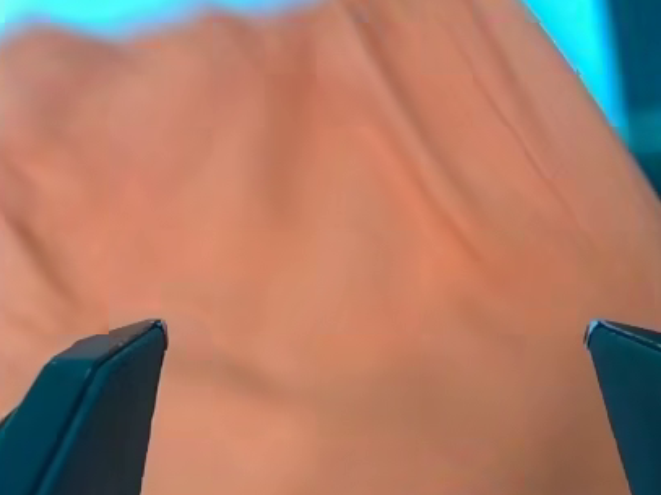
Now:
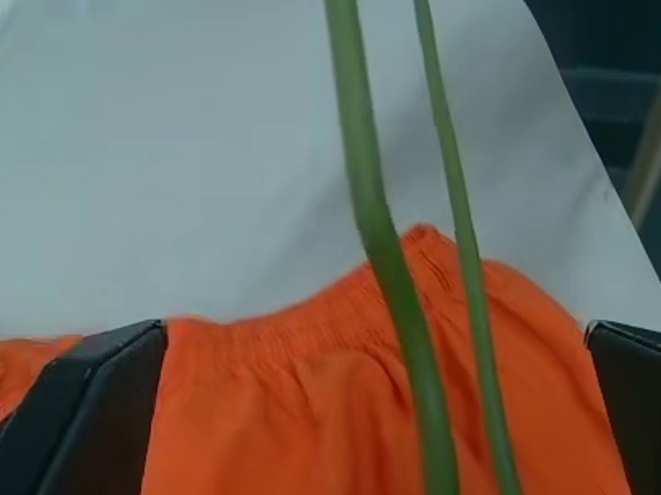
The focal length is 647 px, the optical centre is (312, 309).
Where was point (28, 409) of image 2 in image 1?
on the gripper
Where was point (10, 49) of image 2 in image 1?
out of view
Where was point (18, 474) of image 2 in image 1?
on the gripper
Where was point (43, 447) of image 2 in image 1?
on the gripper
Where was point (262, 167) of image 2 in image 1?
out of view
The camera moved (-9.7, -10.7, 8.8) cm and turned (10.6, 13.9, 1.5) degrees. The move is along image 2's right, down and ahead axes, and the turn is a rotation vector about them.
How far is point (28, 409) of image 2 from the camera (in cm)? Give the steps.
In image 1: it moves with the camera, so can't triangulate
Depth by eye: about 7.3 cm
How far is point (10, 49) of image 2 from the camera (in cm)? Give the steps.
In image 1: out of view, so can't triangulate
Depth by eye: about 47.1 cm
